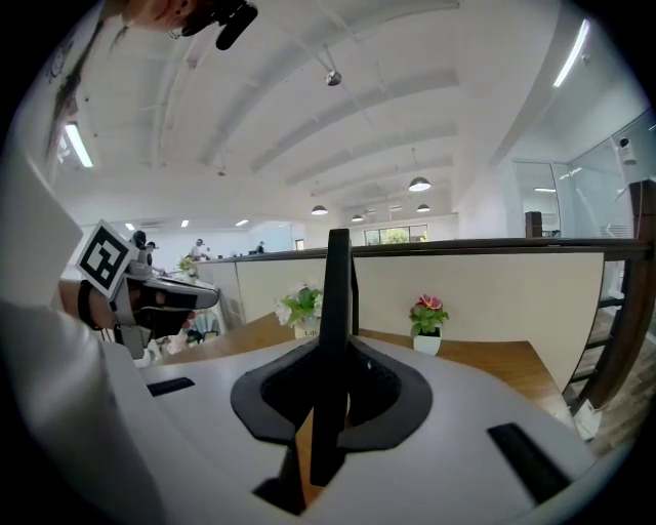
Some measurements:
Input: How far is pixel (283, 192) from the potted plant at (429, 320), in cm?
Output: 553.3
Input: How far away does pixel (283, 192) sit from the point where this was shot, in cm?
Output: 486.7
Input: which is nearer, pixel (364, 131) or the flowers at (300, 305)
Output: flowers at (300, 305)
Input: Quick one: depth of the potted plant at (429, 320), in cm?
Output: 32.1
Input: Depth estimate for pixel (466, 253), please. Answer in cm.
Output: 32.7
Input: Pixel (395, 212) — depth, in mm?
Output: 5319
